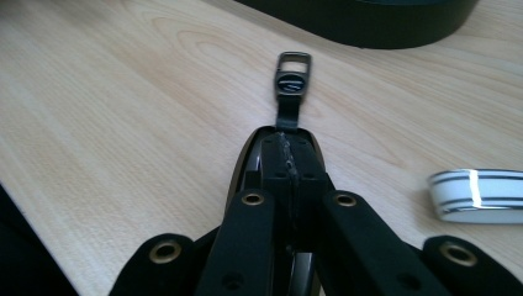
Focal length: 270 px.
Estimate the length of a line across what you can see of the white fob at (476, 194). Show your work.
True size ~ 2.2 cm
Endpoints: (476, 169), (476, 222)
Apparent size = 222 - 169 = 53 px
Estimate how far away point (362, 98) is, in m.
0.157
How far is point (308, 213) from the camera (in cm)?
7.7
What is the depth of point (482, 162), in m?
0.131
